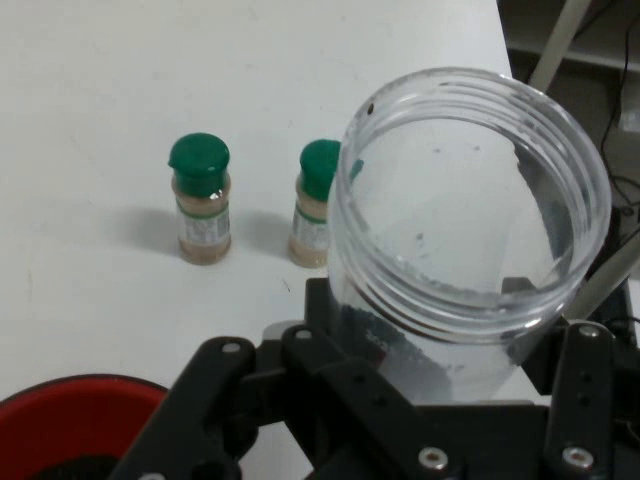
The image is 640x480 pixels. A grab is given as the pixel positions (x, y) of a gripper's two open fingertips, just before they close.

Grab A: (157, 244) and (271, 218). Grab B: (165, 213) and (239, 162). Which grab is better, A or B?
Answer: B

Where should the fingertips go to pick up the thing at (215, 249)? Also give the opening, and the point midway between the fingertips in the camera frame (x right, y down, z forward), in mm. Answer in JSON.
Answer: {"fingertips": [[154, 187], [245, 183]], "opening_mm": 58, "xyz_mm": [-78, -35, 394]}

